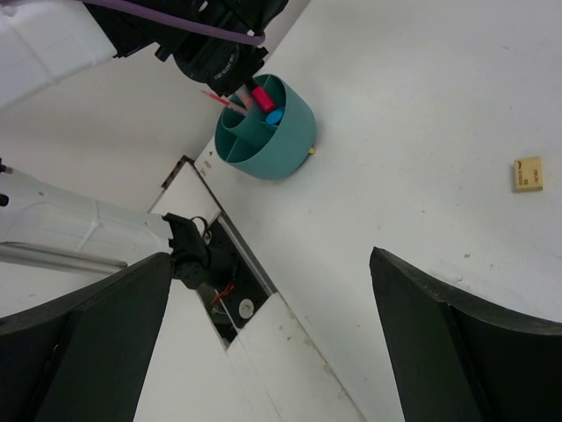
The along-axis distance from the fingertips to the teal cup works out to 291 mm.
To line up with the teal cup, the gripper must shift left.
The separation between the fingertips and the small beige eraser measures 326 mm.
